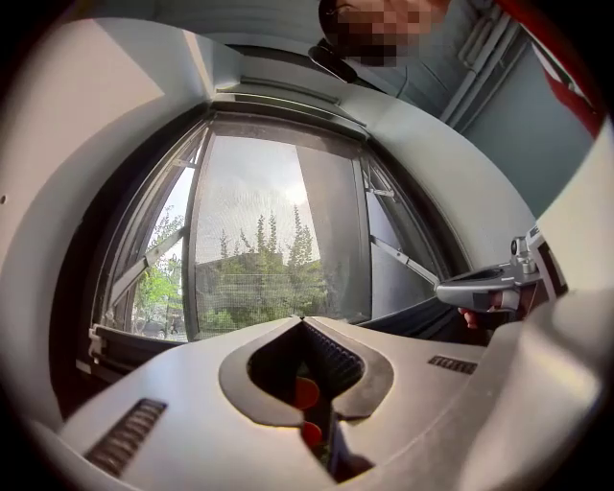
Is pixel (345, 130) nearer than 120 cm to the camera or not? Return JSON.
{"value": true}

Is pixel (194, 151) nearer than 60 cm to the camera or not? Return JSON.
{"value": true}

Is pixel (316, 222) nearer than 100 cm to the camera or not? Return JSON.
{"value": true}

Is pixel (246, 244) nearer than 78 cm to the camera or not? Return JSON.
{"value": true}

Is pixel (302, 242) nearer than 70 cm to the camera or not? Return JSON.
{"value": true}

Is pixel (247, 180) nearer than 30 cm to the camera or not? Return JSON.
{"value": false}

